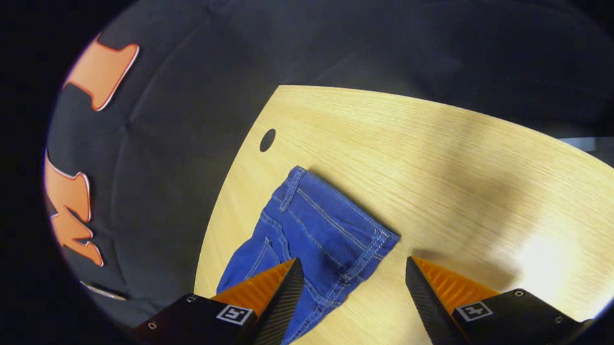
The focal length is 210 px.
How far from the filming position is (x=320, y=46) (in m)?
0.305

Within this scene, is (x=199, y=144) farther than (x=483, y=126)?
Yes

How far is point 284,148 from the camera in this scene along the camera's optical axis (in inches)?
12.73

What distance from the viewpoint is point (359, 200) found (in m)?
0.193

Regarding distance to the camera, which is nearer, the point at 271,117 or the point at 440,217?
the point at 440,217

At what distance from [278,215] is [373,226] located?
135 mm

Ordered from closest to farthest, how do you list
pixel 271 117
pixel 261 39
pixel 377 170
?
pixel 377 170 → pixel 261 39 → pixel 271 117

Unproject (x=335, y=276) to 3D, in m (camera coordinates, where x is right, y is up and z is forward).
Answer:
(0.023, -0.110, 0.171)

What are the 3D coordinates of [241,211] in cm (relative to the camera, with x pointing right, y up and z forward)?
(-12.1, -7.8, 36.2)

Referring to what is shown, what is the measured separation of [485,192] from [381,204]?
0.092 metres

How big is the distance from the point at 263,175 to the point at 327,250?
196mm

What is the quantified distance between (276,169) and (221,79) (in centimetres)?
25.0

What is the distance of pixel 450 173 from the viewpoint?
0.137 m

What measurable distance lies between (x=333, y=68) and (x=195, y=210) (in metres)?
0.474

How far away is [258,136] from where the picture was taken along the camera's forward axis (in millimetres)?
413

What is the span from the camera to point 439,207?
13.5cm

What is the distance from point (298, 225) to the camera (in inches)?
9.08

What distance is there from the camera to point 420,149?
164 mm

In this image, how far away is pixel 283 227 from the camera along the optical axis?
0.816 ft

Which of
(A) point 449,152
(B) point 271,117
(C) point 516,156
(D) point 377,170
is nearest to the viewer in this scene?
(C) point 516,156

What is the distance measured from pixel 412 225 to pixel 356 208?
0.053 m

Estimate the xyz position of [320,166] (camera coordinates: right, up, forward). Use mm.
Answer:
(16, 9, 250)

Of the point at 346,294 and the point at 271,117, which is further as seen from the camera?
the point at 271,117
